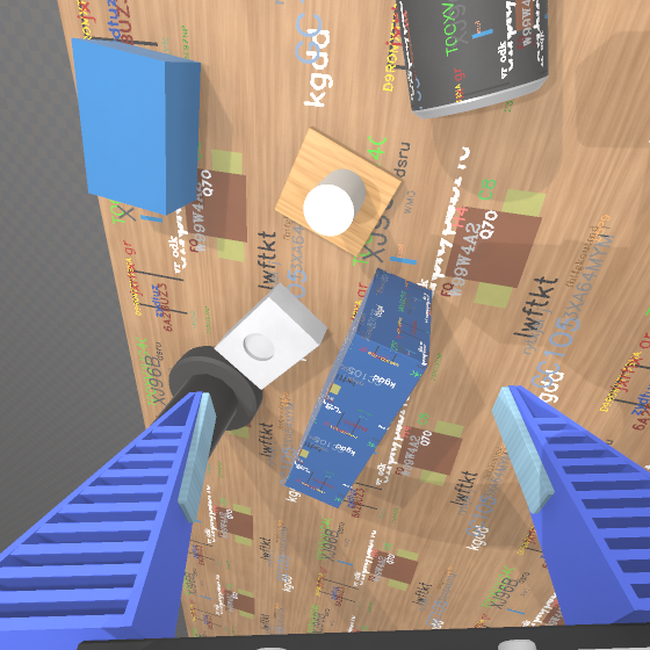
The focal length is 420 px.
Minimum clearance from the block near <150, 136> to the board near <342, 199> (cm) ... 6.4
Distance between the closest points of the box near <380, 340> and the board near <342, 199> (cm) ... 1.8
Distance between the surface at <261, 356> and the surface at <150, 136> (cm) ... 18.0
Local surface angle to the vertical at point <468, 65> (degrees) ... 83
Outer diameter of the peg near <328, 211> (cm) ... 3.0
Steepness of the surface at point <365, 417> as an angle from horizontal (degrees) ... 0
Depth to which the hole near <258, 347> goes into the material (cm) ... 0.4
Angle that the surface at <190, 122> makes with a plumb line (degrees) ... 0
